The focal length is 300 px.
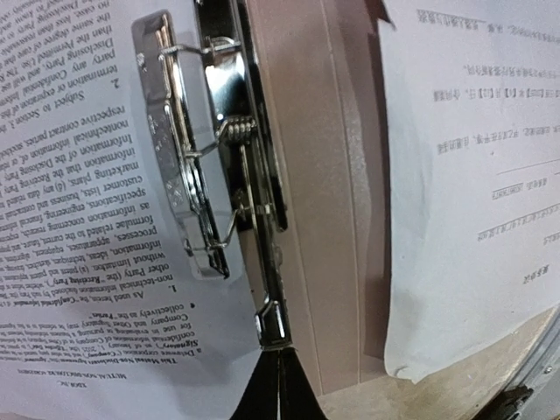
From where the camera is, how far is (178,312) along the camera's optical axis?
102 mm

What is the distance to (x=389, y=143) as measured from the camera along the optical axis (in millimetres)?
90

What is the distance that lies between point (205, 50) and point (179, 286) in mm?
77

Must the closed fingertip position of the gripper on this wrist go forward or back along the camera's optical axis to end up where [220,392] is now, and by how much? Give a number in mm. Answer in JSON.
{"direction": "forward", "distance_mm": 29}

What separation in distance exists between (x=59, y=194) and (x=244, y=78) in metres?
0.071

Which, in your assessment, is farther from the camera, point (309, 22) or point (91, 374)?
point (91, 374)

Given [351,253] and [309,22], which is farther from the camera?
[351,253]

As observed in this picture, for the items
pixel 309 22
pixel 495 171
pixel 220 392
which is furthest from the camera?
pixel 220 392

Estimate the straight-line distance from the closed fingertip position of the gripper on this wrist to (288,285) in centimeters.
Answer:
2.7

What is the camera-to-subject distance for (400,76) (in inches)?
3.24

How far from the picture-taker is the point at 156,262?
0.094 m

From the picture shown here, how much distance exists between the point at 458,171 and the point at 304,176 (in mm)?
58

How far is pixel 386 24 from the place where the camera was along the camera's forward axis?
0.251 ft

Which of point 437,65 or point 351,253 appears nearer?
point 437,65

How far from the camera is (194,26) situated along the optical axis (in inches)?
2.77

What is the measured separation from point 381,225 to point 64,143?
11.0 cm

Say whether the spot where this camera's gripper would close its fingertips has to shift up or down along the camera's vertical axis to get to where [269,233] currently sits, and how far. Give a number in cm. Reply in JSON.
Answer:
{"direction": "up", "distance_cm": 4.5}

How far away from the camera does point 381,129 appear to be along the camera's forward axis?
0.089 m

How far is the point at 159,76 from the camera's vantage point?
0.069 metres

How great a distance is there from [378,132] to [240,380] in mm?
117

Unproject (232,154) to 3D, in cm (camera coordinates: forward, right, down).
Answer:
(8.0, -1.2, -1.4)

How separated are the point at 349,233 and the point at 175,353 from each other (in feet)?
0.283

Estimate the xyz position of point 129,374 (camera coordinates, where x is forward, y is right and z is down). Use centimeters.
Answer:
(11.4, -7.1, 8.1)

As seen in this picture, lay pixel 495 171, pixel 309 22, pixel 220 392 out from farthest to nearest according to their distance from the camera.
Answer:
pixel 220 392 > pixel 495 171 > pixel 309 22

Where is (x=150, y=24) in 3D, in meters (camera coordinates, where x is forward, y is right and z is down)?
(0.067, -0.035, -0.050)

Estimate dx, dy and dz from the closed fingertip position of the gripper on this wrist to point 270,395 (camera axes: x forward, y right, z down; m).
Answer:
(-0.027, -0.002, -0.005)

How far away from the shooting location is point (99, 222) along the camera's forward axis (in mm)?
86
